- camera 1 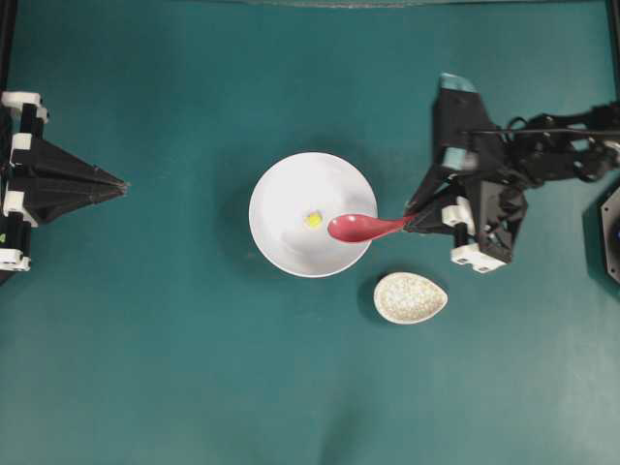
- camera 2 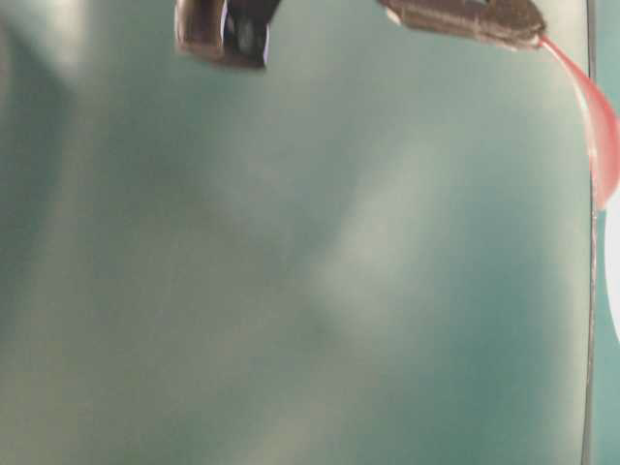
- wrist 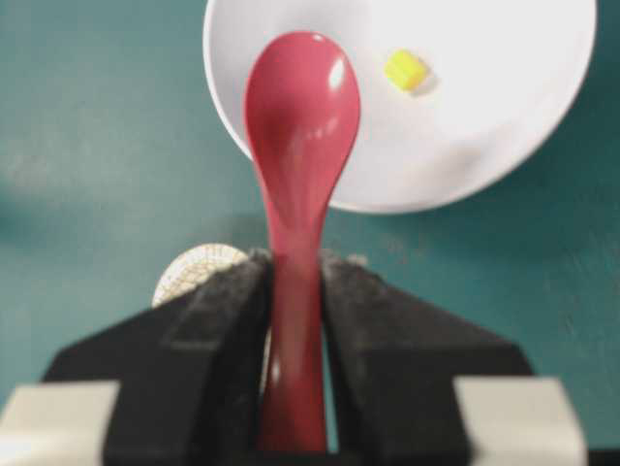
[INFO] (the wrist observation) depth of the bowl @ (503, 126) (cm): 25.8
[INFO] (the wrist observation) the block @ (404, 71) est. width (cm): 1.8
